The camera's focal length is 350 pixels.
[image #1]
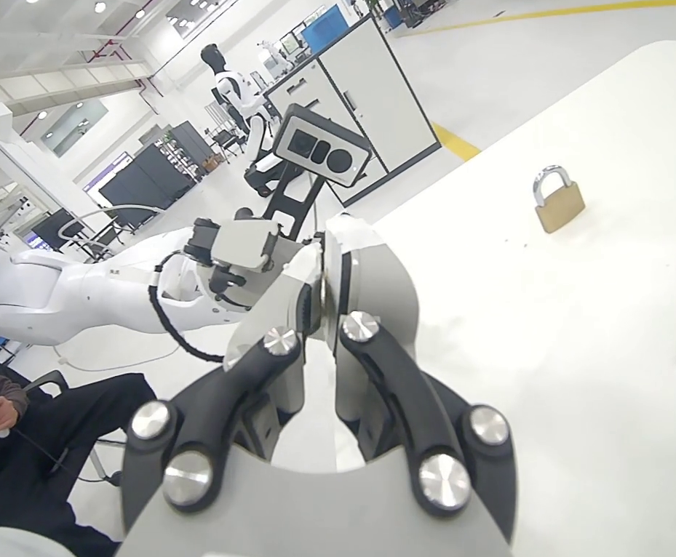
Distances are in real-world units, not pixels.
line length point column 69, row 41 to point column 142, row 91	1.36 meters
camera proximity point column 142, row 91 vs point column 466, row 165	point column 466, row 165
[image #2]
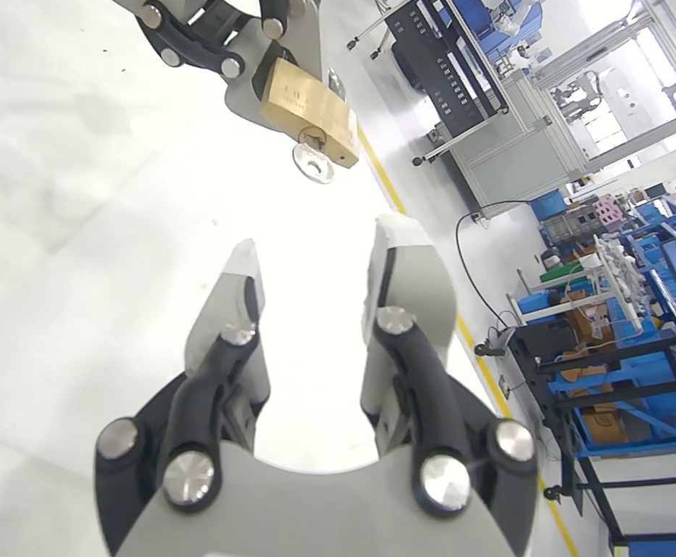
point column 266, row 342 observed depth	0.32 meters
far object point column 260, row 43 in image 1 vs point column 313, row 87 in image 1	point column 260, row 43 in image 1
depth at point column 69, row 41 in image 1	4.65 meters
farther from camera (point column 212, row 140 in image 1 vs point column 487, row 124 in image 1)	point column 212, row 140 in image 1
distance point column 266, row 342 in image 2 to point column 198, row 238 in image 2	0.11 meters
